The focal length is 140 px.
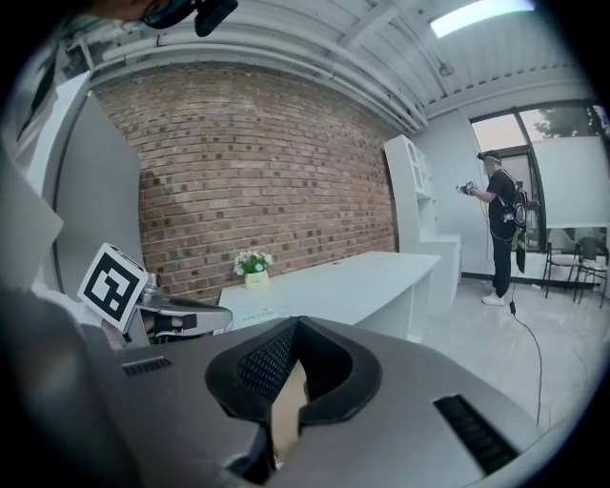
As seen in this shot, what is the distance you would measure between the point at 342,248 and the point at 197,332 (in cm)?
105.8

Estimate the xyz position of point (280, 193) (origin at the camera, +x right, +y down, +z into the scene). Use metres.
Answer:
(-0.141, -0.327, 0.865)

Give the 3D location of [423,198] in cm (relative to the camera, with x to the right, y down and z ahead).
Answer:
(141.3, -54.9, 136.6)

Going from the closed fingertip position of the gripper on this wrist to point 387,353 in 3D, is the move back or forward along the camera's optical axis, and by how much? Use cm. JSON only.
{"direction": "back", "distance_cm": 5.3}

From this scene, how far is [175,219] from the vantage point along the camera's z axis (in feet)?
1.976

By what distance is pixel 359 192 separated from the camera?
3.908ft

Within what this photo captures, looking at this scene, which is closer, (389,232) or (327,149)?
(327,149)

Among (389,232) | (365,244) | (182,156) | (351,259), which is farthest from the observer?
(389,232)

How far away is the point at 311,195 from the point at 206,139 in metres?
0.754

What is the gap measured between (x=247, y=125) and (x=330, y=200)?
77.5cm

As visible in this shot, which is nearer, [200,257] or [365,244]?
[200,257]

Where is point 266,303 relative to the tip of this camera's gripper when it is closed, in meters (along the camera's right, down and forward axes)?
(-0.131, 0.165, 0.404)

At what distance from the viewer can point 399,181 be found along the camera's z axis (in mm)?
1272

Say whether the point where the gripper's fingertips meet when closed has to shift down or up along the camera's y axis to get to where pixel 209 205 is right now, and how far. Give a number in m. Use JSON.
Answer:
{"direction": "up", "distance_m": 0.268}

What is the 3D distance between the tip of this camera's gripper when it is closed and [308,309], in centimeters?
37.5

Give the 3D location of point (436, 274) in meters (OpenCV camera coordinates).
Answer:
(1.227, 0.265, 1.046)

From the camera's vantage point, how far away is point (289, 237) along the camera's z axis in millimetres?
899

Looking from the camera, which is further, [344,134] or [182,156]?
[344,134]

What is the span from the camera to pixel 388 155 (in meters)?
1.298

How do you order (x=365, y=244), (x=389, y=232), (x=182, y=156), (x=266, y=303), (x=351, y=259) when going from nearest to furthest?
(x=266, y=303)
(x=182, y=156)
(x=351, y=259)
(x=365, y=244)
(x=389, y=232)

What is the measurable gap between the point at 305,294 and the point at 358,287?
0.220m

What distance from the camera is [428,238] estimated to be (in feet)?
4.168

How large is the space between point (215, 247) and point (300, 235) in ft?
1.678

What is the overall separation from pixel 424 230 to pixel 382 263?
1018 millimetres

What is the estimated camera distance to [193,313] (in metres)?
0.149

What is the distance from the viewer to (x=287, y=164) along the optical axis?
877 mm

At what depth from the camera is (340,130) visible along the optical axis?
1.094 metres
